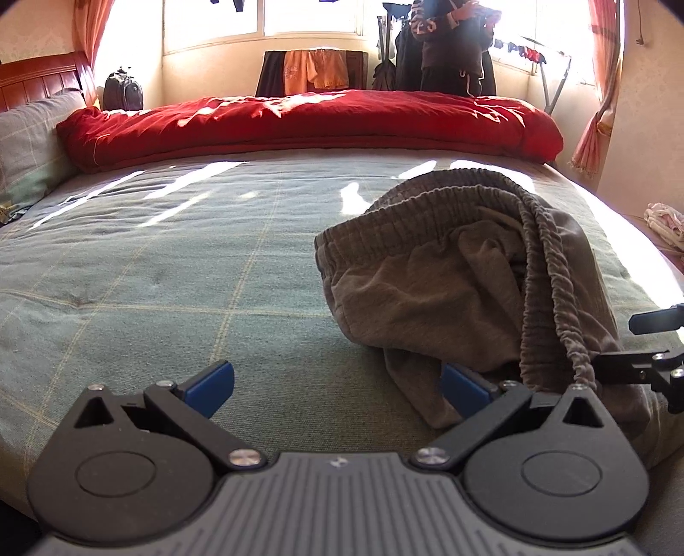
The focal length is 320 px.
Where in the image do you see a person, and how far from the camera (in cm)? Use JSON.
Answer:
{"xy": [452, 46], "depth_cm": 106.9}

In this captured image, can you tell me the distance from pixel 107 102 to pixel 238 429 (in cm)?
192.4

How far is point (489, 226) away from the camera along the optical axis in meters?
0.195

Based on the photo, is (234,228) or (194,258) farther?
(234,228)

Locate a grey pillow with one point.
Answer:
(30, 145)

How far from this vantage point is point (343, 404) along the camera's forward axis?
20.6 cm

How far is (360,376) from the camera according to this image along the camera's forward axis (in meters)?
0.225

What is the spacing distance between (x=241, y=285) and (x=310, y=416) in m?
0.162

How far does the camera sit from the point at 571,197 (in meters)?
0.643

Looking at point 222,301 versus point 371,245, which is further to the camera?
point 222,301

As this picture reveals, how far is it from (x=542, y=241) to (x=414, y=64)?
1659 mm

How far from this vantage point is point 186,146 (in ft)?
2.549

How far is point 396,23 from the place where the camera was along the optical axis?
1.519 meters

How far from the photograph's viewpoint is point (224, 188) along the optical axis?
0.554m

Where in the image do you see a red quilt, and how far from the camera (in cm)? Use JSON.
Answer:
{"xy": [308, 124], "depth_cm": 78.1}

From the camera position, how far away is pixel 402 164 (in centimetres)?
69.0

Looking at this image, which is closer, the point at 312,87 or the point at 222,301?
the point at 222,301

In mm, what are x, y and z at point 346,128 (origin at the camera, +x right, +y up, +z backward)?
(23, 437, -795)

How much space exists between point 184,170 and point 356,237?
63.5 centimetres

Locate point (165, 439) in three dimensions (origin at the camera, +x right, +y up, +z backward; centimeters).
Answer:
(-4.1, -3.5, -6.1)
